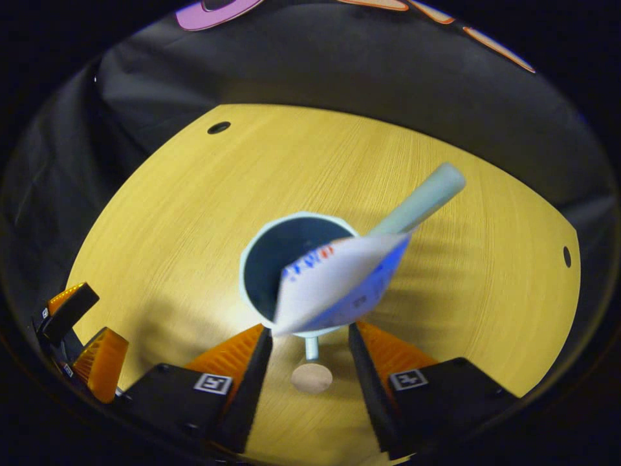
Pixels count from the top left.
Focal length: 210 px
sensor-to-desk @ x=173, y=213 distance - 29.1 cm
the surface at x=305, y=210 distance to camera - 27.6 cm
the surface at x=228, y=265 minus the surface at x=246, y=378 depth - 17.8 cm
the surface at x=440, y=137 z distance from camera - 32.2 cm
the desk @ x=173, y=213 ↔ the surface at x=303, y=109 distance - 38.8 cm
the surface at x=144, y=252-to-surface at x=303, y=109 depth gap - 14.7 cm
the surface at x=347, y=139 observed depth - 35.2 cm
